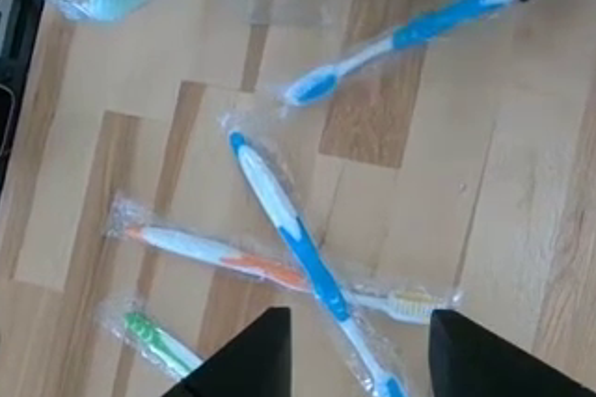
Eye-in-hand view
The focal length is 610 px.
how far to the blue-bristled toothbrush located at x=388, y=392 from gripper tips in each direction
Give it in centimeters.
Answer: 3.2 centimeters to the right; 12.9 centimeters down; 16.2 centimeters forward
Vertically, in the gripper's view, how far is the green toothbrush located at x=164, y=349 from the jaws' center line in centimeters?
Answer: 12.9 centimeters down
gripper to the green toothbrush located at x=164, y=349: go left or go right?
Answer: left
Determine if the end effector, advanced 40 centimeters along its pointing direction, would still be short of the green toothbrush located at x=164, y=349. (Y/N)
Answer: N
